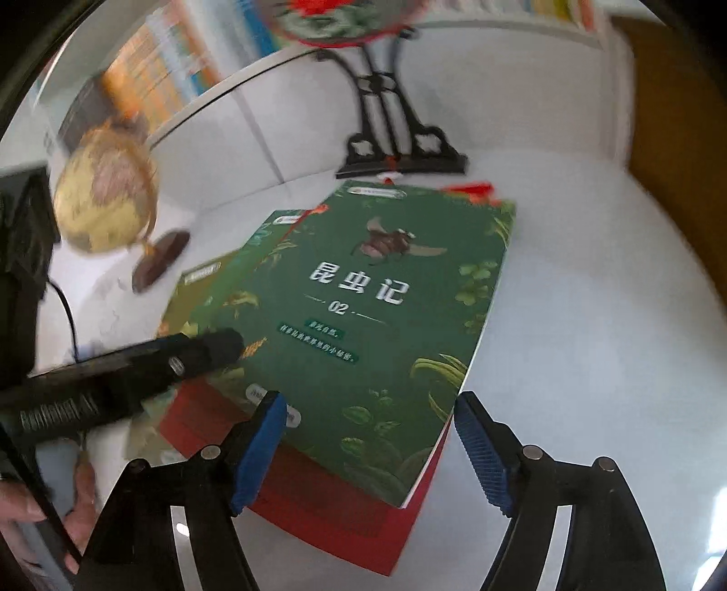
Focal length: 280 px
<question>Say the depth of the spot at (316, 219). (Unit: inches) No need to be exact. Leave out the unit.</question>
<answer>9</answer>
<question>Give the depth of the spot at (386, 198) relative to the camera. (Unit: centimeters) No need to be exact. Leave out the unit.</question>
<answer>22</answer>
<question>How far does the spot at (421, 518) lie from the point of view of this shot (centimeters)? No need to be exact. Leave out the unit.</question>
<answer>10</answer>
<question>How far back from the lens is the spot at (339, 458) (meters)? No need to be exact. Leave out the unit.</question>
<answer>0.11</answer>
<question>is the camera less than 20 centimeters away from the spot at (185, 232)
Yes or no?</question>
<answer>no</answer>
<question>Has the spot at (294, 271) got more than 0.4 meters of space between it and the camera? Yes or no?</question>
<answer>no</answer>
